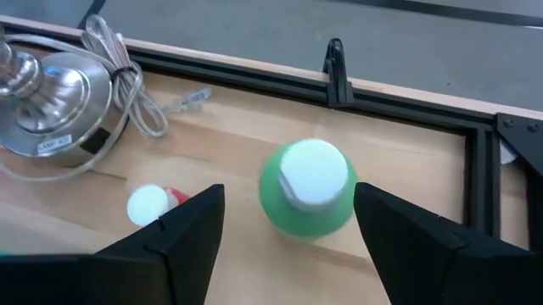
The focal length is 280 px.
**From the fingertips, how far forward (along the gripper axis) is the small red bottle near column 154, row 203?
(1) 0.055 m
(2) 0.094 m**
(1) 0.055 m

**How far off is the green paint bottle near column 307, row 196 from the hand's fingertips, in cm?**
0.5 cm

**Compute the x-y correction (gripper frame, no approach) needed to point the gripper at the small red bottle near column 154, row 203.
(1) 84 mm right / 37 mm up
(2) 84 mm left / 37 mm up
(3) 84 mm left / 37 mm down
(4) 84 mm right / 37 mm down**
(3) 84 mm left / 37 mm down

